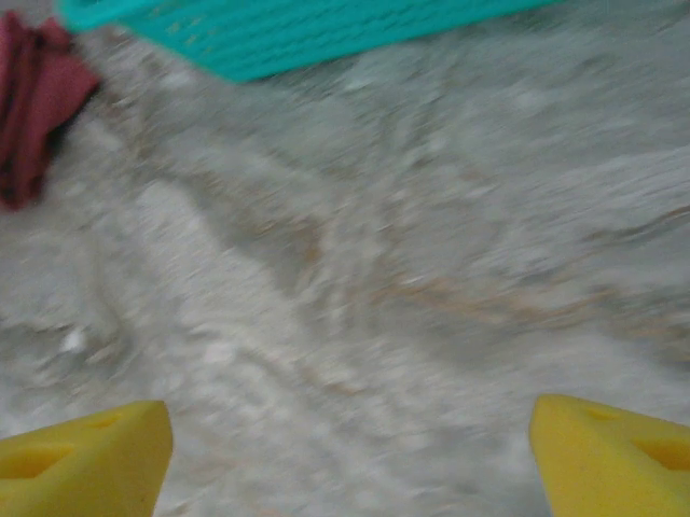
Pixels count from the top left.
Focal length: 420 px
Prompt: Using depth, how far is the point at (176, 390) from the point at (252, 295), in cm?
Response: It comes to 7.7 cm.

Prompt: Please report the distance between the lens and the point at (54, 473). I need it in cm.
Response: About 6.3 cm from the camera.

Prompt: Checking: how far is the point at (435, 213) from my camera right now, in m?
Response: The camera is 0.226 m from the point at (435, 213).

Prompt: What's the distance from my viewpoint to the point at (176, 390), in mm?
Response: 260 mm from the camera.

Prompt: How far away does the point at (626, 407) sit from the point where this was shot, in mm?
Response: Somewhere near 172 mm.

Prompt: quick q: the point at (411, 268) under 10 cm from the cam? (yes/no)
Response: no

